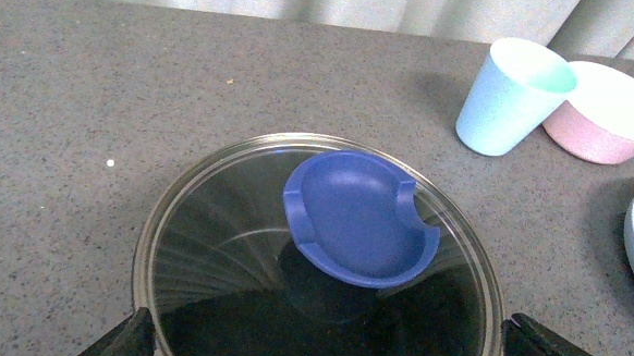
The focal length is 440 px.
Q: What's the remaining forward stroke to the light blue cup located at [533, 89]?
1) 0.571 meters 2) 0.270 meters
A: 2)
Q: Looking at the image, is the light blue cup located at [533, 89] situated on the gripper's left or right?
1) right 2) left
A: 1)
